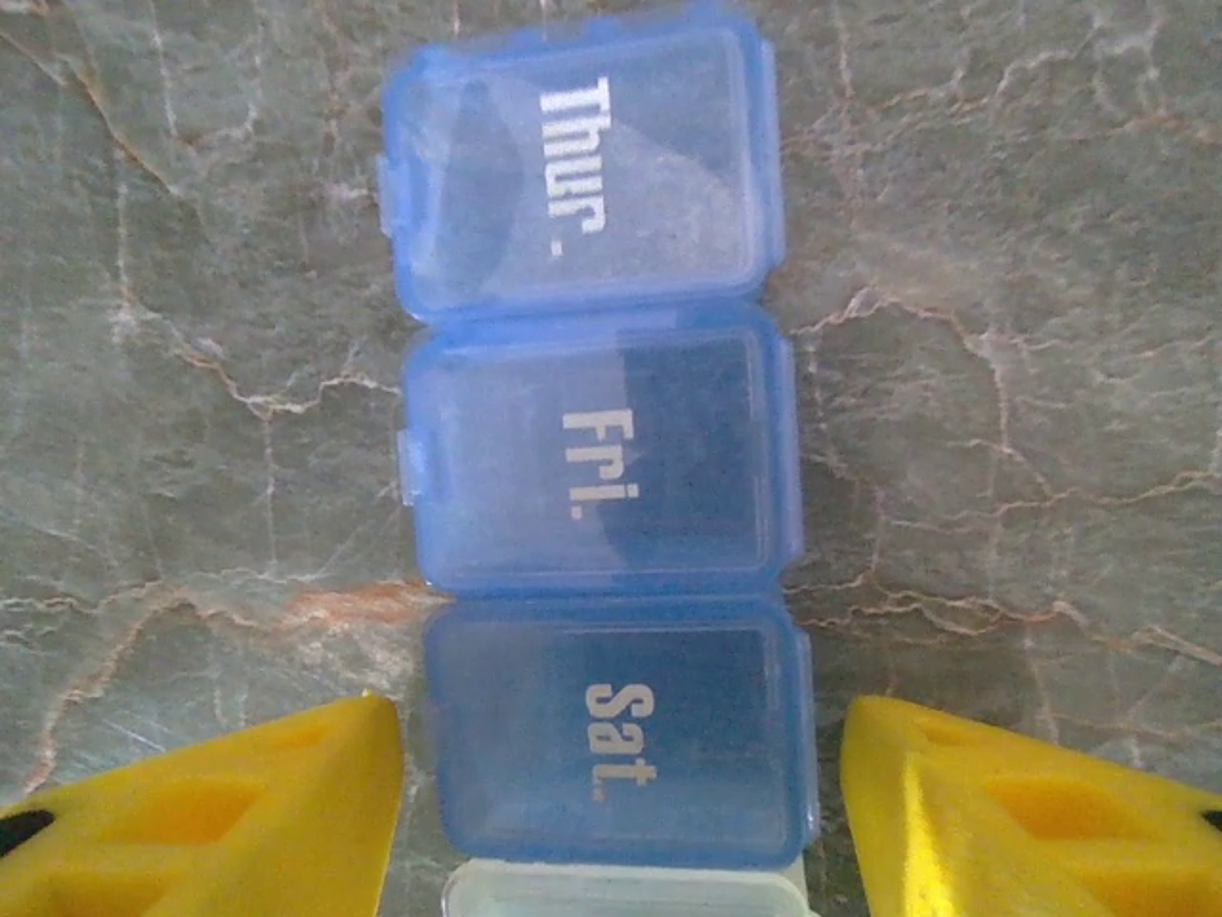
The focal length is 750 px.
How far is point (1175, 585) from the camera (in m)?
0.087
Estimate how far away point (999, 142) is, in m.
0.088
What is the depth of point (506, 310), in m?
0.079
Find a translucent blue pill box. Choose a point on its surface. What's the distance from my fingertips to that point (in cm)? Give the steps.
Where the fingertips would meet: at (621, 733), depth ≈ 9.3 cm
Translucent blue pill box: at (613, 730), depth ≈ 8.2 cm
Ahead = object depth - fingertip depth = 8.2 - 9.3 = -1.1 cm
Right of the fingertips ≈ -0.1 cm
Down from the fingertips ≈ -0.4 cm
Straight-line distance = √(ahead² + right² + down²) = √((-1.1)² + (-0.1)² + (-0.4)²) = 1.2 cm
